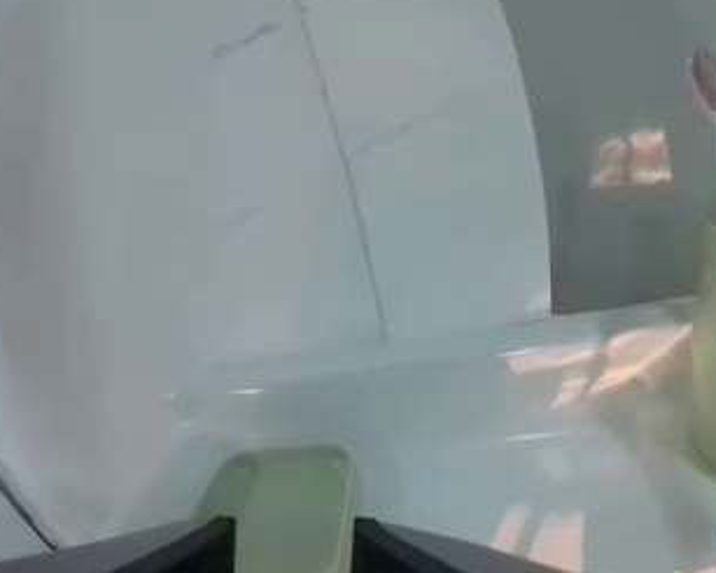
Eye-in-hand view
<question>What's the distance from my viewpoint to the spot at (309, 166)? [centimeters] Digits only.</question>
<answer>19.5</answer>
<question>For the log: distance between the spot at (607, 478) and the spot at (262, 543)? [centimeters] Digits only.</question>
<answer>17.3</answer>
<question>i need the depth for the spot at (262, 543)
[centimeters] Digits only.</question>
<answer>13.6</answer>
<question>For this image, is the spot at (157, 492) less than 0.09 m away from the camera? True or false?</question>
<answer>false</answer>
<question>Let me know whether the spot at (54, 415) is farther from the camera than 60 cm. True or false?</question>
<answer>false</answer>
